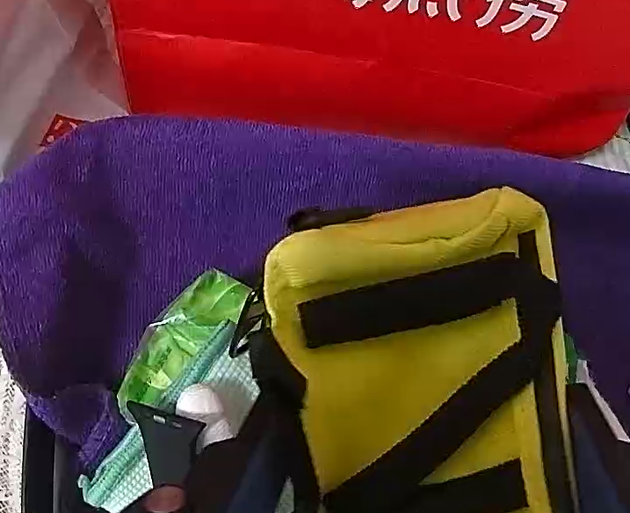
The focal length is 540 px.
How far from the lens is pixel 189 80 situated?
0.669 feet

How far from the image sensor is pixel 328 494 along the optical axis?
110 millimetres

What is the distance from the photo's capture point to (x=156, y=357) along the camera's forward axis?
6.15 inches

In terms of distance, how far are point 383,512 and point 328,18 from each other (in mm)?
153

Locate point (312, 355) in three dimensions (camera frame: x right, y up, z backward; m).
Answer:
(-0.001, -0.022, -0.121)

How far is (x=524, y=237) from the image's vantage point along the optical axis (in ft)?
0.405

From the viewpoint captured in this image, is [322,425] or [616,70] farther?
[616,70]

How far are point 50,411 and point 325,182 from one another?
12.0cm

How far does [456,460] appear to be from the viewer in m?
0.107

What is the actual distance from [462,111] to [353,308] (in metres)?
0.124

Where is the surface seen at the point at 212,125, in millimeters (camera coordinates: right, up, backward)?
(-38, 46, -187)

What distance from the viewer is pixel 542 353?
0.108 meters

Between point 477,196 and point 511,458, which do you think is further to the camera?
point 477,196

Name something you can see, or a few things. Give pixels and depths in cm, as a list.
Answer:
- purple towel (154, 207): 18.6 cm
- yellow pouch (435, 402): 11.3 cm

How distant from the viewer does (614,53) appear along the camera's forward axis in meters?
0.176

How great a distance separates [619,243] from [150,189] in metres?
0.200

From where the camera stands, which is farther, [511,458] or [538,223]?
[538,223]

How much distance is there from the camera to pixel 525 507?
97 mm
